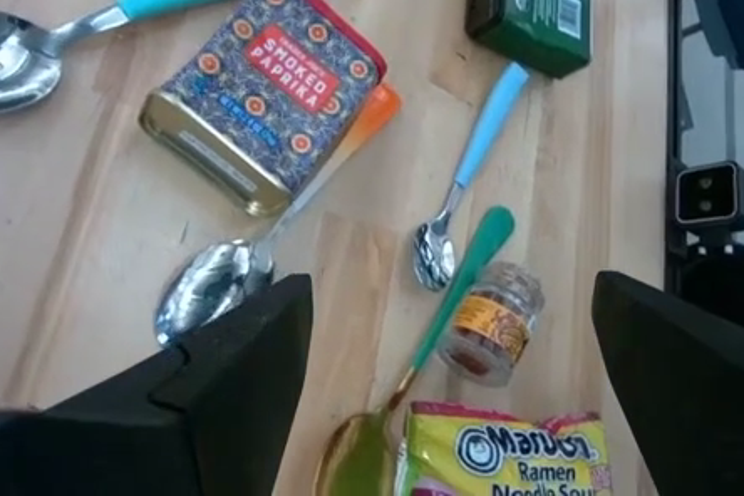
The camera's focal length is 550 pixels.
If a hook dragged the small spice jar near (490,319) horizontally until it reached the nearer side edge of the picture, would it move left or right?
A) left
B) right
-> B)
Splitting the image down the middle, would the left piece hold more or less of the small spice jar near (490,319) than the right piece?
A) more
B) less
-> B)
